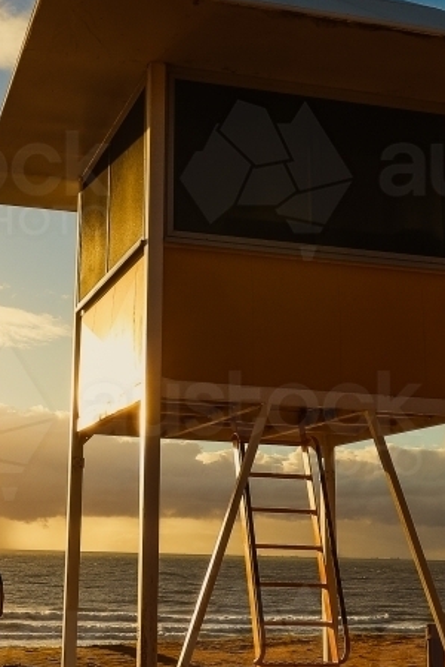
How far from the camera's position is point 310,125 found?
8.84 metres

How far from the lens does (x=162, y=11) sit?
7.67 m

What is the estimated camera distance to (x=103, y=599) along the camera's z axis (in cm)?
6581

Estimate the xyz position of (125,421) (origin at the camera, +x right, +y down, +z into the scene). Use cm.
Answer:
(-97, 87, 1019)

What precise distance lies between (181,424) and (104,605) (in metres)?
52.5

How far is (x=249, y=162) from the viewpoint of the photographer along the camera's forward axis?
8.63 m

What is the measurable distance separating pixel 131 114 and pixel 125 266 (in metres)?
1.49

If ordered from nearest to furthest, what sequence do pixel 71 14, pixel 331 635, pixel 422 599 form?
pixel 71 14 → pixel 331 635 → pixel 422 599

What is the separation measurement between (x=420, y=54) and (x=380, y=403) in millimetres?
2907

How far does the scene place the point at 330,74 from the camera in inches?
346

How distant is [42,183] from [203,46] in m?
3.80

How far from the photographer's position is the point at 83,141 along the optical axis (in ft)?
34.4

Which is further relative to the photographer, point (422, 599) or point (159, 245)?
point (422, 599)

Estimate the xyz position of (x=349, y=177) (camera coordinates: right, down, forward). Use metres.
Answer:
(1.09, -1.36, 8.91)

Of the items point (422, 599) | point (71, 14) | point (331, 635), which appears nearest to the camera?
point (71, 14)

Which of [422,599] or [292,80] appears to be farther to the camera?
[422,599]

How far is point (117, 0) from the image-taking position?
297 inches

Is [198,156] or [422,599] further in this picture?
[422,599]

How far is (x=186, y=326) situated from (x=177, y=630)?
44.9 meters

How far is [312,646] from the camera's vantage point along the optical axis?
19925 mm

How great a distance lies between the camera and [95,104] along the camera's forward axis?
9.50m

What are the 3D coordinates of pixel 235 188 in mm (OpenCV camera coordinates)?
(102, -1219, 8548)

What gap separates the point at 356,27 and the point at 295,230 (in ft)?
5.61
